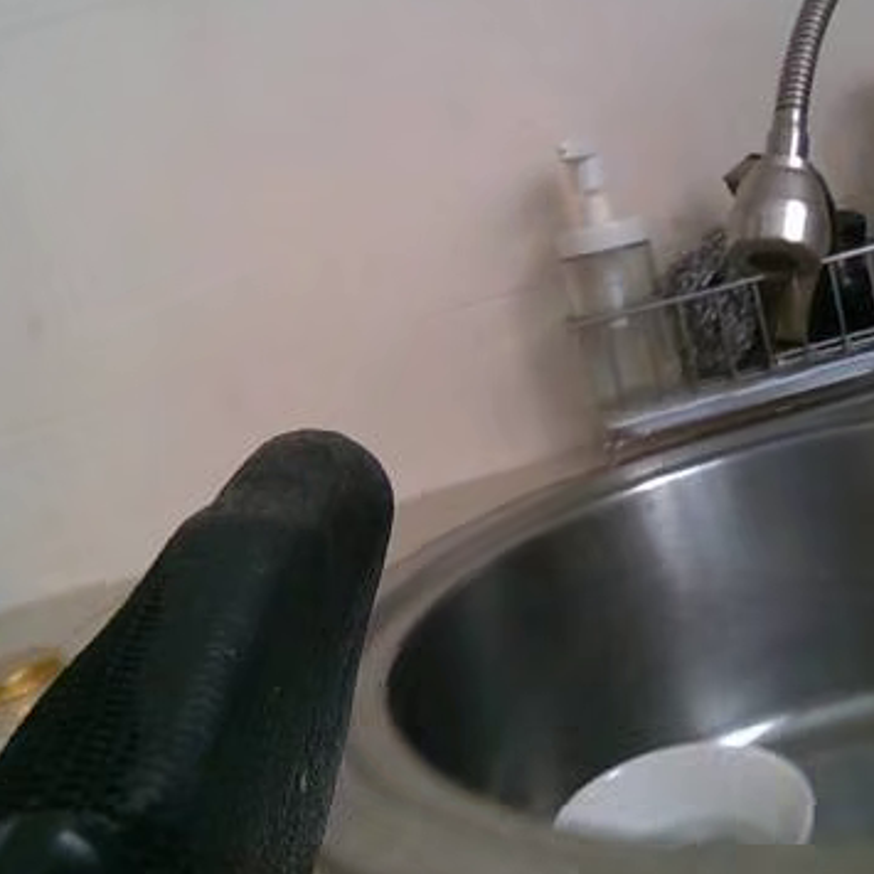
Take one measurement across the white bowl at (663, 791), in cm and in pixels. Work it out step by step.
True size: about 11.9 cm
Opposite edges: (574, 793), (812, 788)
Size in the image = sqrt((812 - 574)^2 + (793 - 788)^2) = 238 px
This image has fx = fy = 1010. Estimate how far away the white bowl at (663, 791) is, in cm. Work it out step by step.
Depth = focal length * true size / size in the image = 1010 * 11.9 / 238 = 50.5 cm
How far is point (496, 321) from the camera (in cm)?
66.1
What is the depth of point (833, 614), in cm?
57.7
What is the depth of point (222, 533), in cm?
7.6
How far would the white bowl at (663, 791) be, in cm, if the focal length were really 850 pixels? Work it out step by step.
Depth = focal length * true size / size in the image = 850 * 11.9 / 238 = 42.5 cm
